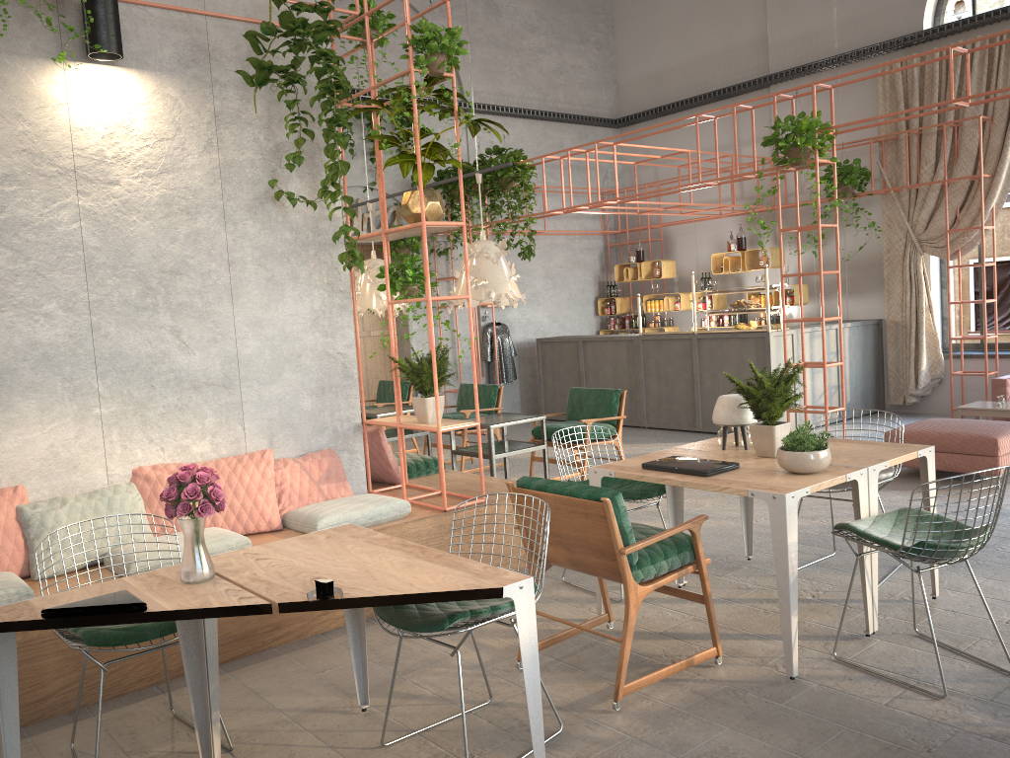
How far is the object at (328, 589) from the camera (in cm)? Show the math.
Opposite edges: (306, 594), (342, 591)
Physical size ~ 11.4 cm
Size in pixels = sqrt((342 - 306)**2 + (594 - 591)**2) = 36 px
Focal length ~ 870 px
Distance from the camera = focal length * physical size / size in pixels = 870 * 11.4 / 36 = 275.5 cm
